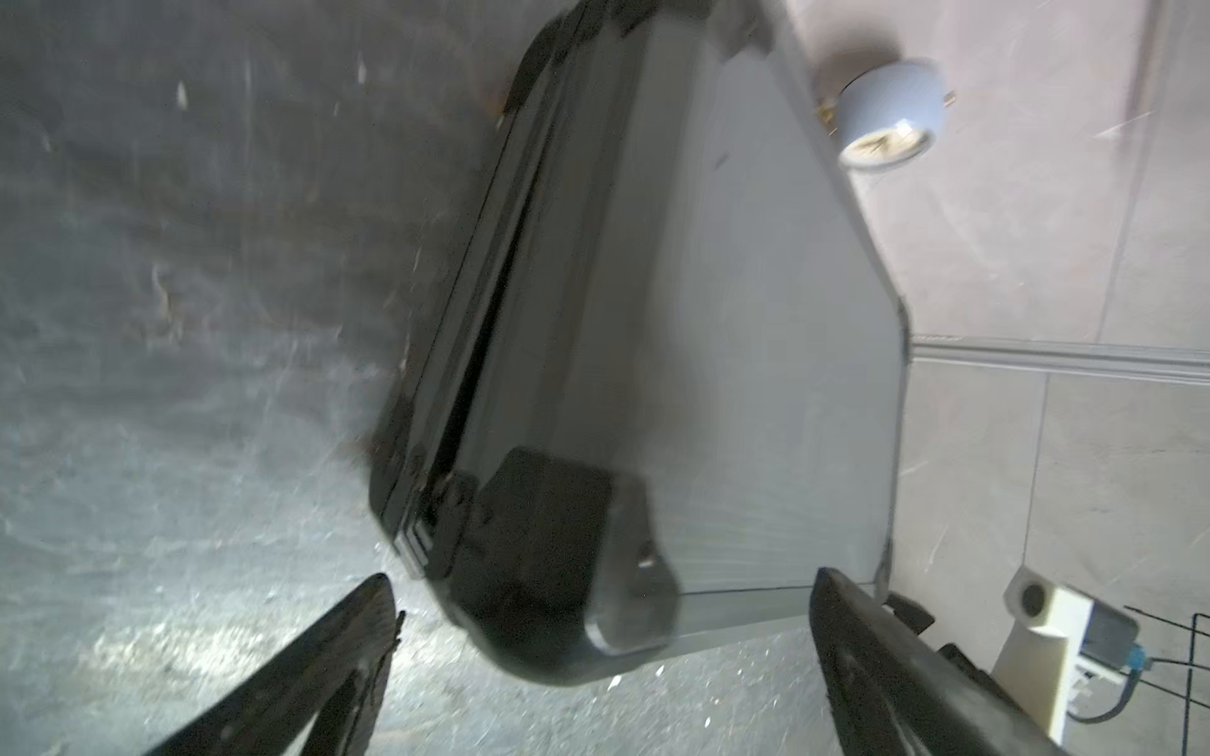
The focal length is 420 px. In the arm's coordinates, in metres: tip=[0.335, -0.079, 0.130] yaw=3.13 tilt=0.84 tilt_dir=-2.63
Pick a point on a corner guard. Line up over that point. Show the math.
Corner guard: at (544, 556)
Where the gripper would land: (591, 597)
Error right in the image ≈ -0.008 m
Error up in the image ≈ 0.009 m
Image right, in the arm's axes = (cos(yaw), sin(yaw)) = (cos(3.13), sin(3.13)) = (-1.000, 0.012)
Image up, in the arm's axes = (-sin(yaw), cos(yaw)) = (-0.012, -1.000)
Move = error right × image right + error up × image up = -0.008 × (-1.000, 0.012) + 0.009 × (-0.012, -1.000) = (0.008, -0.009) m
New position = tip + move = (0.335, -0.079) + (0.008, -0.009) = (0.343, -0.088) m
Length of the move = √(0.008² + (-0.009)²) = 0.012 m
Lined up before the move (within 0.02 m)? 0.012 < 0.02, so yes
